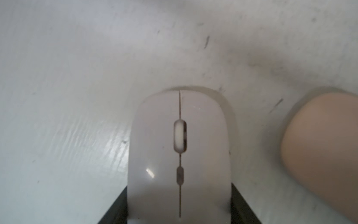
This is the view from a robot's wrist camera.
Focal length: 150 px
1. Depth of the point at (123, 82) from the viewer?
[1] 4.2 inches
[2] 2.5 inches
[1]
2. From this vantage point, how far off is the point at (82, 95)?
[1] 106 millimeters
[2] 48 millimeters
[1]
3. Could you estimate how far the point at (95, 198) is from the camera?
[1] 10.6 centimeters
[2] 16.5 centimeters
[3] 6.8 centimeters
[1]
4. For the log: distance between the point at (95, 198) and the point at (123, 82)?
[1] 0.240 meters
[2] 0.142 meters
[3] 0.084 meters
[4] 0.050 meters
[3]
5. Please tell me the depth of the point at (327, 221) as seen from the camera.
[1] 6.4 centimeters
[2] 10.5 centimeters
[2]
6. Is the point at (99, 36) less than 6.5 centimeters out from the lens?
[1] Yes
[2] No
[2]
